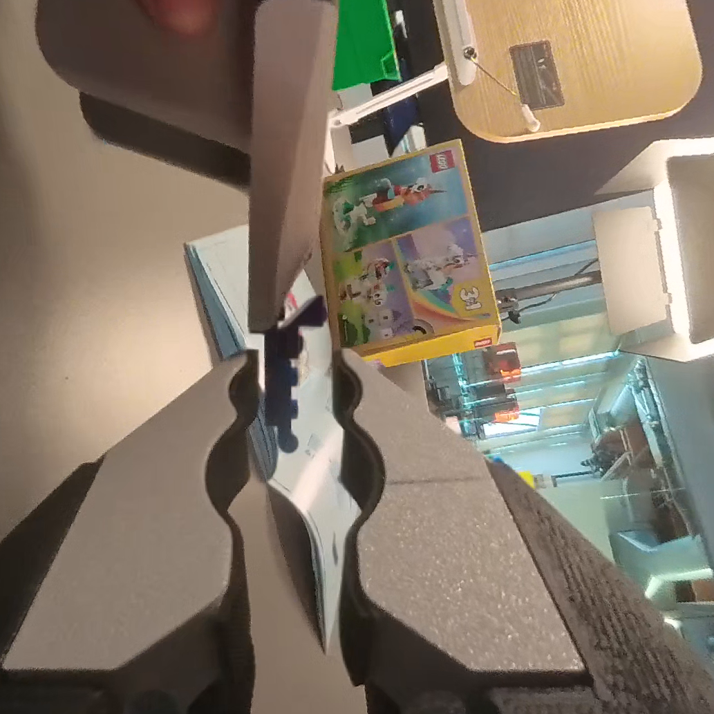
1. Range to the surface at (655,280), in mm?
That's 837 mm.
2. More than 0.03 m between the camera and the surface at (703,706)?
yes
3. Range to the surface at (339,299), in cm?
Somewhere near 51.7 cm.
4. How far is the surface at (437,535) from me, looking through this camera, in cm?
Close to 8.1 cm.
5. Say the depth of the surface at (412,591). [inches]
About 2.8 in from the camera.
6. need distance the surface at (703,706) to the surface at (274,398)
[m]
Estimated: 0.098 m.
